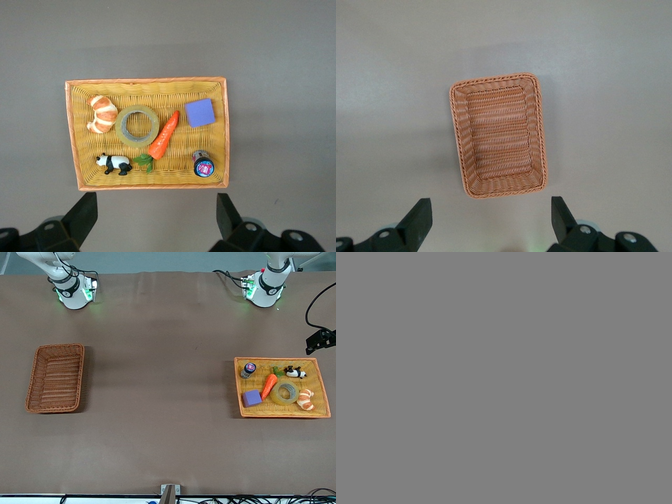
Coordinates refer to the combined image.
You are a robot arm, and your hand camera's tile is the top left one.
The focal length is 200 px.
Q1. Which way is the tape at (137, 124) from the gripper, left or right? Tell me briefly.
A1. I'd say left.

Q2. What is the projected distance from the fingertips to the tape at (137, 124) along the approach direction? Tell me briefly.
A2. Looks like 41.0 centimetres.

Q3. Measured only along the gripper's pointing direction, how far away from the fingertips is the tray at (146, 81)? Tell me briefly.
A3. About 34.4 centimetres.

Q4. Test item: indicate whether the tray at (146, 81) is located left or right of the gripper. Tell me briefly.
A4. Pretty sure it's left.

